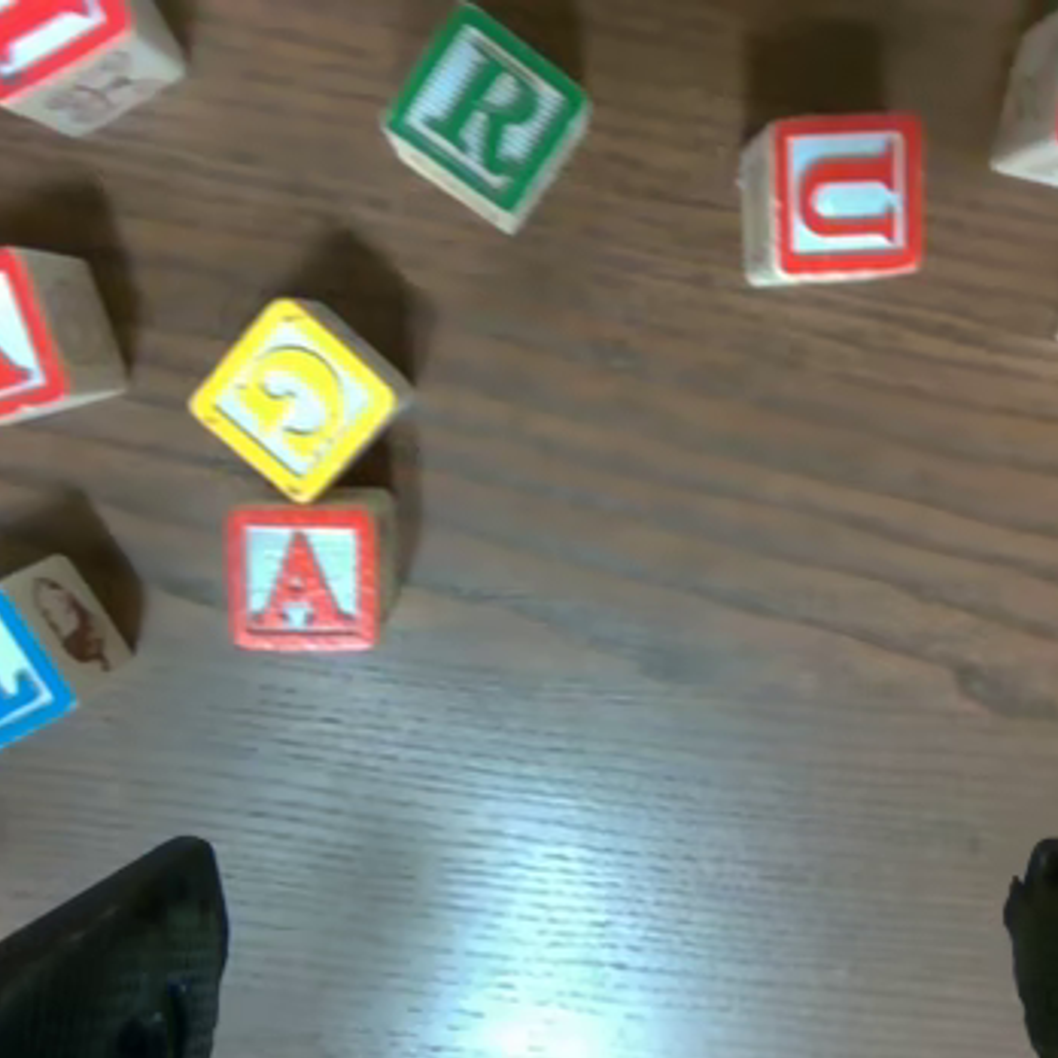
Can you estimate how wide the yellow block located at (296, 399) actually is? In cm, please. Leave out the unit.

3.1

